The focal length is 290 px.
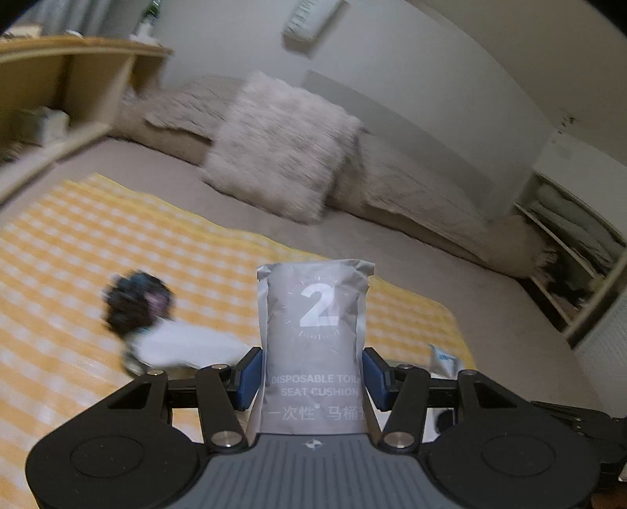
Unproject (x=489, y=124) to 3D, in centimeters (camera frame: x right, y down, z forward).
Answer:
(91.1, -83.6, 113.5)

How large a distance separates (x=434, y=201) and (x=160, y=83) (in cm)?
122.8

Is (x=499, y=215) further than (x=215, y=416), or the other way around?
(x=499, y=215)

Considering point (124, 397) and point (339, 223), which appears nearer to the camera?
point (124, 397)

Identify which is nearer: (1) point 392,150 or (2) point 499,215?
(1) point 392,150

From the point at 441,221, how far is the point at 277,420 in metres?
1.121

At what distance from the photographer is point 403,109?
42.83 inches

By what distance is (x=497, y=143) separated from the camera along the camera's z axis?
1.208m

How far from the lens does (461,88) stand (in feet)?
3.318

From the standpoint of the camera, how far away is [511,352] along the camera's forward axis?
2.424 ft

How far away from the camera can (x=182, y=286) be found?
43.3cm

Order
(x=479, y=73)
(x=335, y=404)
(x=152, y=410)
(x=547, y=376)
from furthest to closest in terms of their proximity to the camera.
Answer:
(x=479, y=73), (x=547, y=376), (x=335, y=404), (x=152, y=410)

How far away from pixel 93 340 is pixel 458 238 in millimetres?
1231

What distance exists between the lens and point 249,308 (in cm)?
46.5

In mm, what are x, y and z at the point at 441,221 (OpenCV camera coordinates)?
(510, -254, 1060)

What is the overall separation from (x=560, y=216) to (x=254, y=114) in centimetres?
160.4

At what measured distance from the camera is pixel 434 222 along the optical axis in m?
1.049

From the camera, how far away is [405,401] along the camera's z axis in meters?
0.077

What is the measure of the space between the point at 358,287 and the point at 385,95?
4.065ft

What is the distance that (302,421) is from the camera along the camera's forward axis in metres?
0.121

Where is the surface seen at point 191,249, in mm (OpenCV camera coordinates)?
(-223, -67, 506)

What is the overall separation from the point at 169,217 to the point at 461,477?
61.4 centimetres

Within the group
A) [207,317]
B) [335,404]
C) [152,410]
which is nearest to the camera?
[152,410]
